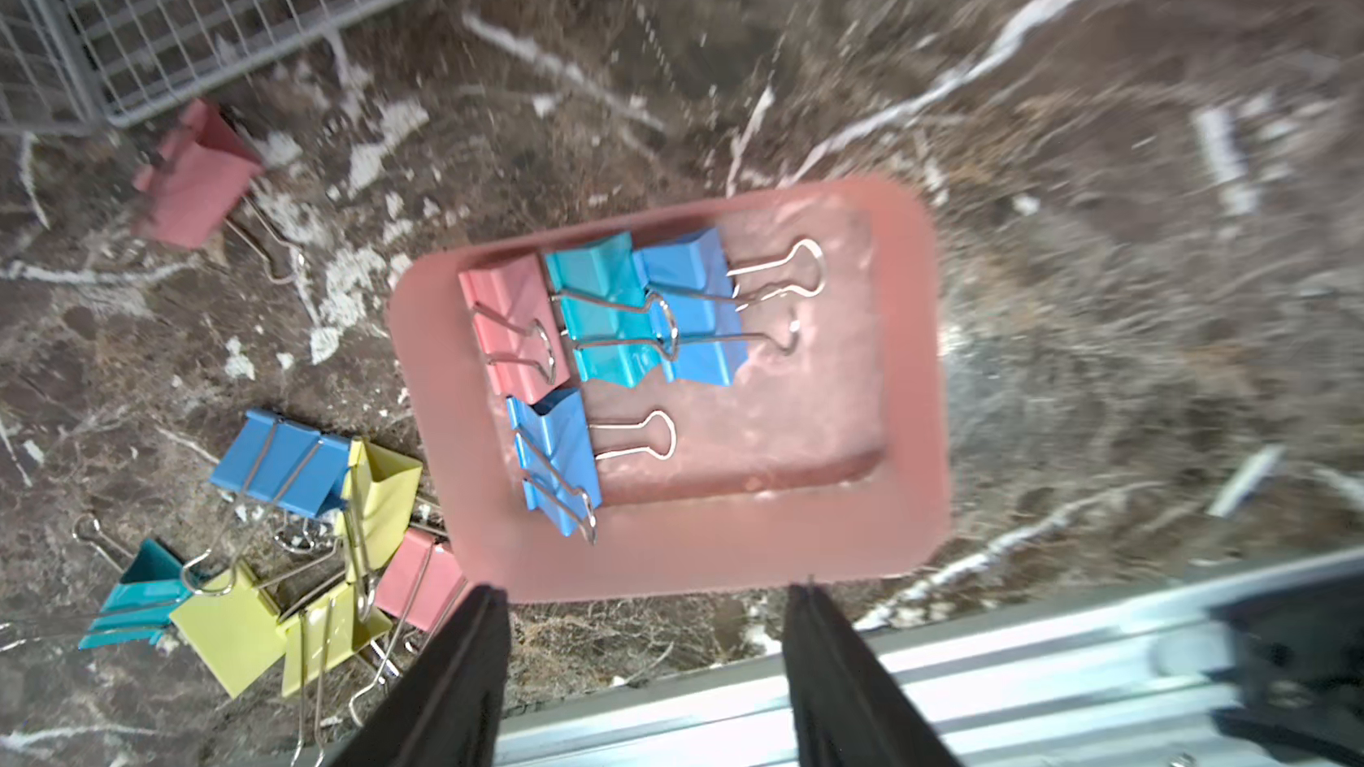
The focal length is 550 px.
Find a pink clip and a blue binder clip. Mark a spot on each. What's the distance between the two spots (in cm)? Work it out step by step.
Pink clip: at (503, 292), depth ~ 20.1 cm
Blue binder clip: at (595, 281), depth ~ 19.3 cm
Gap across the image ~ 3.4 cm
Depth gap = 20.1 - 19.3 = 0.8 cm
Straight-line distance = sqrt(gap across the image**2 + depth gap**2) = sqrt(3.4**2 + 0.8**2) = 3.5 cm
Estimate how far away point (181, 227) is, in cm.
22.0
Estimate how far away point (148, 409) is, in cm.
26.1
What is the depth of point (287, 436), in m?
0.247
